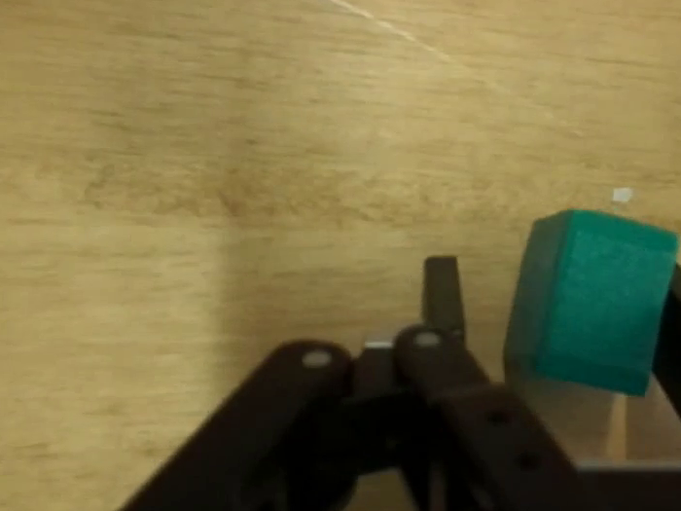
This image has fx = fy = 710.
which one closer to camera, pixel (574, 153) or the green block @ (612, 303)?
The green block @ (612, 303), by the look of it.
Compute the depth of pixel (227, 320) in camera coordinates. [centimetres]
17.4 centimetres.
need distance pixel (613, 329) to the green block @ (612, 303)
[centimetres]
It comes to 0.5 centimetres.
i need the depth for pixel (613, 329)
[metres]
0.138 metres from the camera.
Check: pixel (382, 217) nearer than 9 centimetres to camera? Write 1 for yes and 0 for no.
0
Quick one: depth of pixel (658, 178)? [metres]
It's roughly 0.173 metres from the lens.
